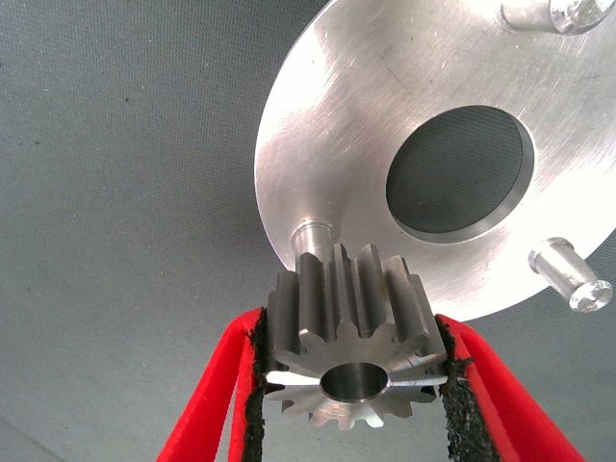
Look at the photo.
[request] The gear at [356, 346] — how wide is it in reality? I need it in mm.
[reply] 36 millimeters
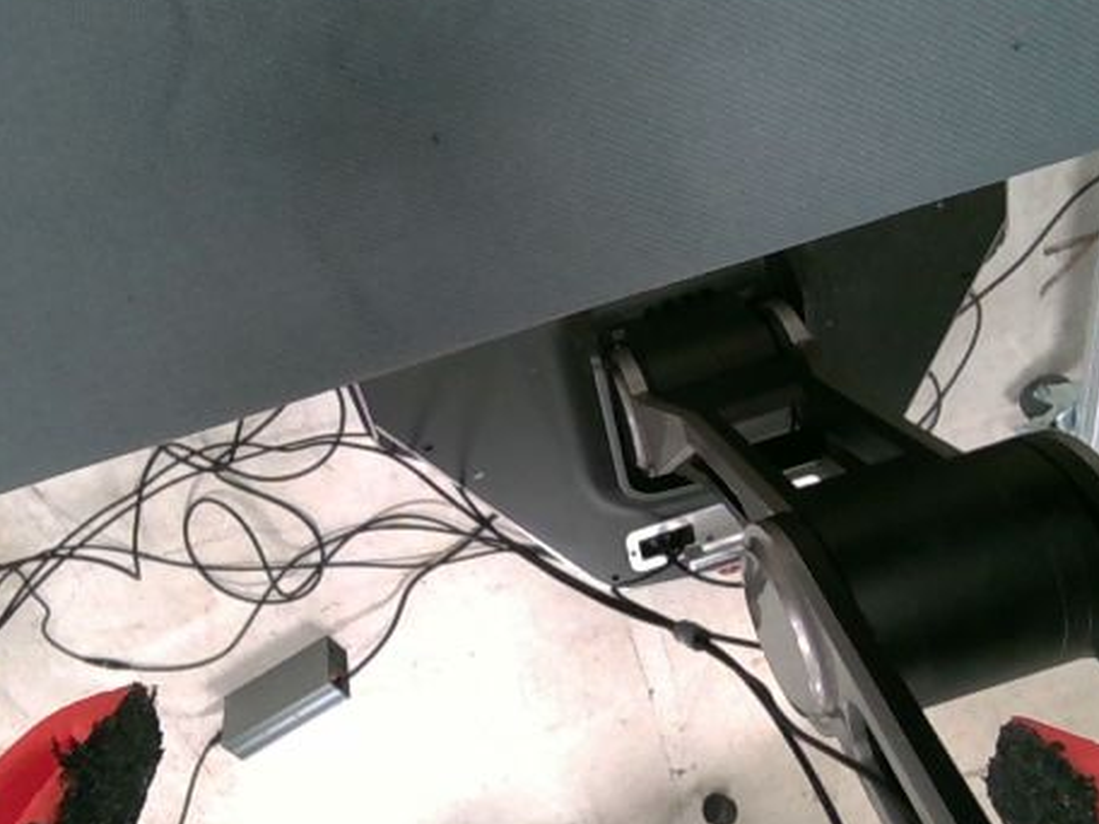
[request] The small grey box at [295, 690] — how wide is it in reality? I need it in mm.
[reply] 95 millimeters
